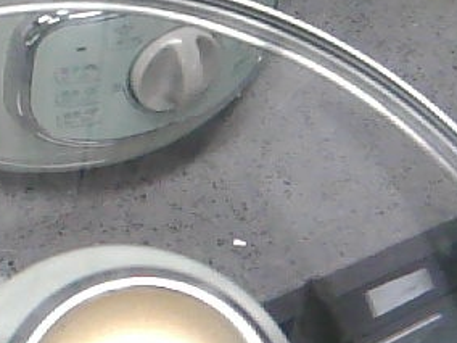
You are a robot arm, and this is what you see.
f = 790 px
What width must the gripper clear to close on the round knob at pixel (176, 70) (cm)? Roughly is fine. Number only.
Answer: 4
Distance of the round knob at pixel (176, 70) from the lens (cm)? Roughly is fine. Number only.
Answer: 30
